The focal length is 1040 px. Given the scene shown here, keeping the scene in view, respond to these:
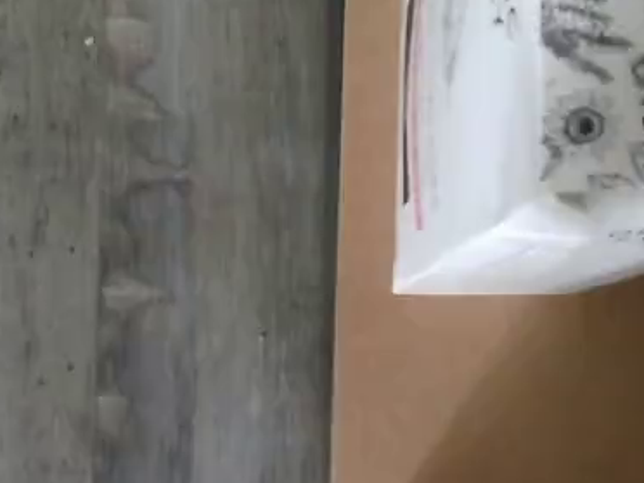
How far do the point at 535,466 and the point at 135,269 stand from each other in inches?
7.06

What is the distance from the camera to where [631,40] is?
0.192 m

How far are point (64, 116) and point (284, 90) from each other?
0.093m

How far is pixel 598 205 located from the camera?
19.1 centimetres

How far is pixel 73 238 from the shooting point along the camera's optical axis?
430 mm

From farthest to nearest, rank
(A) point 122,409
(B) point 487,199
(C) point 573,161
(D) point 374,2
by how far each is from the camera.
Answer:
(A) point 122,409 > (D) point 374,2 > (B) point 487,199 > (C) point 573,161

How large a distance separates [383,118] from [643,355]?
0.124 meters

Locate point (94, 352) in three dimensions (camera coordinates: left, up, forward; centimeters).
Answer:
(9.4, -4.5, 42.4)

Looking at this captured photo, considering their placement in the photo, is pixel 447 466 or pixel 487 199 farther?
pixel 447 466

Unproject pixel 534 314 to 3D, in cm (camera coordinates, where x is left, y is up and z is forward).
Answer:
(-7.5, -2.6, 37.0)

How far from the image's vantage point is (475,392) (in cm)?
36.5

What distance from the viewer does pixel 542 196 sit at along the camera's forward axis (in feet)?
0.631

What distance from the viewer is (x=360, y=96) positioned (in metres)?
0.379

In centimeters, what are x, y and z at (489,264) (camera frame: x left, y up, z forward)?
(-4.3, -0.6, 27.0)

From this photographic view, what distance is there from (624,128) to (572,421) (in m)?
0.198

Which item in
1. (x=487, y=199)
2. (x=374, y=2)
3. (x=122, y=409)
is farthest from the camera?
(x=122, y=409)

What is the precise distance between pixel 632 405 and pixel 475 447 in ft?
0.187

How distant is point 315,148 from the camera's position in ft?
1.464

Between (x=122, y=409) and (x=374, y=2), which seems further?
(x=122, y=409)

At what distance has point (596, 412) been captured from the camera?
0.366 m

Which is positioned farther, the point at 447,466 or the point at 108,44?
the point at 108,44

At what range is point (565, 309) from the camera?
1.218 ft

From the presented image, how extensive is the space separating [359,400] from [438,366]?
0.031 m
